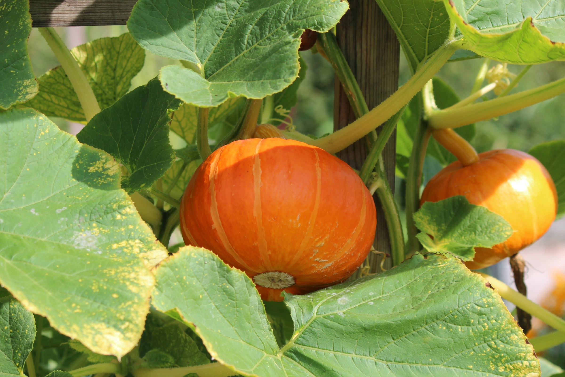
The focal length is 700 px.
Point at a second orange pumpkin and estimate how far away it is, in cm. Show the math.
Location: (280, 214)
Edges: (187, 187), (372, 241)
Size in the image = √((372 − 187)² + (241 − 187)²) = 193 px
Real size ≈ 16.9 cm
Distance from the camera = focal length × real size ÷ size in the image = 700 × 16.9 ÷ 193 = 61.3 cm
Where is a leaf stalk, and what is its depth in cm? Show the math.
Location: (389, 103)
Edges: (328, 151), (461, 43)
Size in the image = √((461 − 328)² + (151 − 43)²) = 171 px
Real size ≈ 15.7 cm
Distance from the camera = focal length × real size ÷ size in the image = 700 × 15.7 ÷ 171 = 64.3 cm
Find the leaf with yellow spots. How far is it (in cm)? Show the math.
Location: (98, 72)
Edges: (37, 109), (140, 47)
Size in the image = √((140 − 37)² + (109 − 47)²) = 120 px
Real size ≈ 13.3 cm
Distance from the camera = focal length × real size ÷ size in the image = 700 × 13.3 ÷ 120 = 77.6 cm
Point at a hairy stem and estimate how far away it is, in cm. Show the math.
Location: (416, 181)
Edges: (408, 256), (421, 95)
Size in the image = √((421 − 408)² + (256 − 95)²) = 162 px
Real size ≈ 17.7 cm
Distance from the camera = focal length × real size ÷ size in the image = 700 × 17.7 ÷ 162 = 76.5 cm
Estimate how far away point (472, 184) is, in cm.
75.9
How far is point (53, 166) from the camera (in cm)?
55.5
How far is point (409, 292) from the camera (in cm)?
61.2
